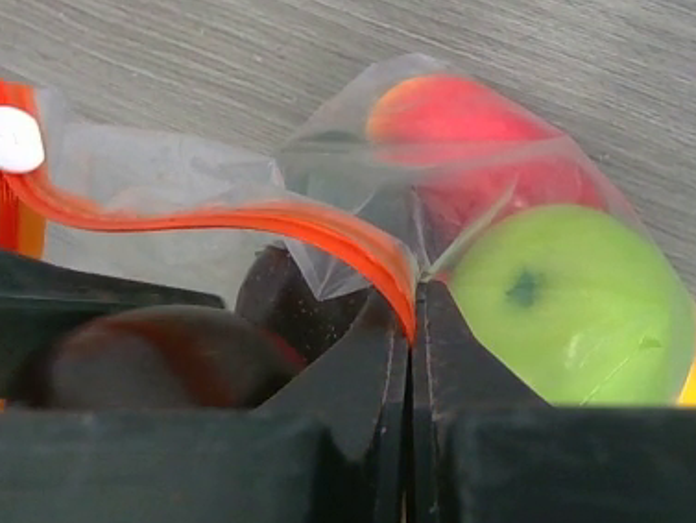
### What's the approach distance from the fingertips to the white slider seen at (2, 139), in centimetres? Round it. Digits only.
3

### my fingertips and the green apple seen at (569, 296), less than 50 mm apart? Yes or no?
no

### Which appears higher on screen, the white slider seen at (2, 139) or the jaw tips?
the white slider seen at (2, 139)

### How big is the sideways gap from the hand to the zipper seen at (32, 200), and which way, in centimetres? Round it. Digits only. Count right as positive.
-9

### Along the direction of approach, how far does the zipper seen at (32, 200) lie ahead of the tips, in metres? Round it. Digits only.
0.02

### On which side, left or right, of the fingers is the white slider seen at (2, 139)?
left

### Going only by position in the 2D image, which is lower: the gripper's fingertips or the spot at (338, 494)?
the spot at (338, 494)

